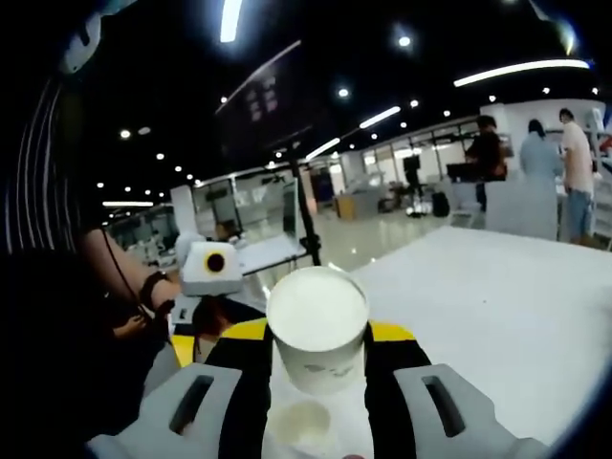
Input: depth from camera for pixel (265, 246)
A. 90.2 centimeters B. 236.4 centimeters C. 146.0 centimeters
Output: A
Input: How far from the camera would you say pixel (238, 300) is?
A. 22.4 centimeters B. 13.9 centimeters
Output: A
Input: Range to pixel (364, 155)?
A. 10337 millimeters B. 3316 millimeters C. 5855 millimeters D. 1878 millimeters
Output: C
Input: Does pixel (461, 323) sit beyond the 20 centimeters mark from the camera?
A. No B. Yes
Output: B
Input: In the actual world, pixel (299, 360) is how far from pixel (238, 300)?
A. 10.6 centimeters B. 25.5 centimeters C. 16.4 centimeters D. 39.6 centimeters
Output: C
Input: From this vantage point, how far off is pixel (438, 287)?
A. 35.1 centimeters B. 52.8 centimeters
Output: B
